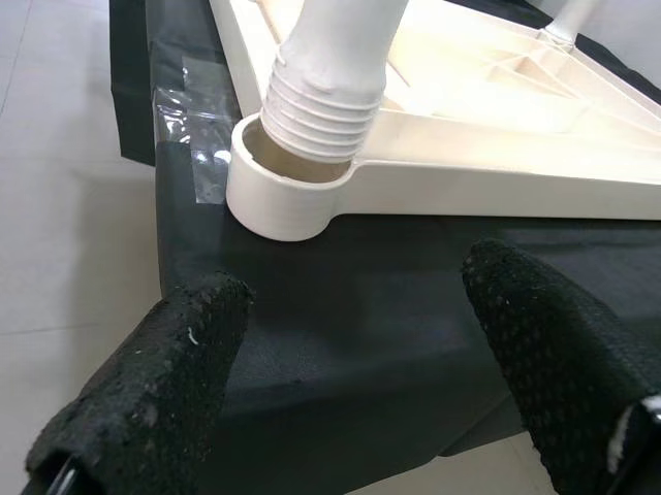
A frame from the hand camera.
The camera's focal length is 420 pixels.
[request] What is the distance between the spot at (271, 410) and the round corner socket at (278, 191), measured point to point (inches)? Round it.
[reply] 3
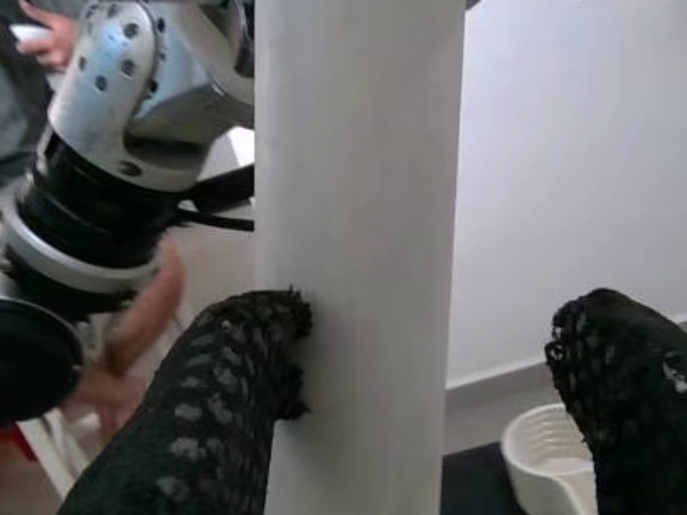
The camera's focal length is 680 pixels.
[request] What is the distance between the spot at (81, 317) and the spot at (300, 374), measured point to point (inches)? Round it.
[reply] 8
